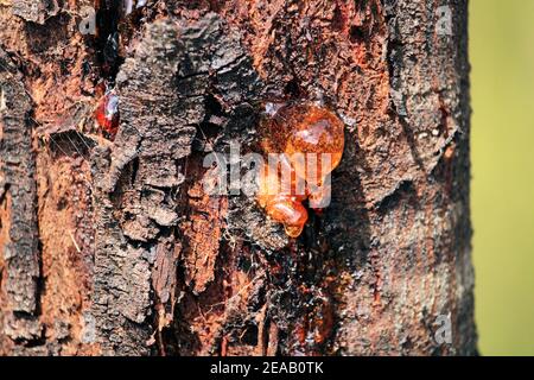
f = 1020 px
estimated depth of the small sap bead at column 108, row 113 (centimeters) = 32.3
the glossy resin droplet at column 303, row 162 z distance from camera (centimeters) = 32.6
measured depth of the spot at pixel column 59, row 190 (centimeters) = 34.0
the spot at pixel column 294, row 178 range from camera (centimeters) = 32.7
the spot at pixel column 81, row 147 range from camera (centimeters) = 33.3
the spot at pixel column 20, row 203 observed depth (centimeters) = 34.7
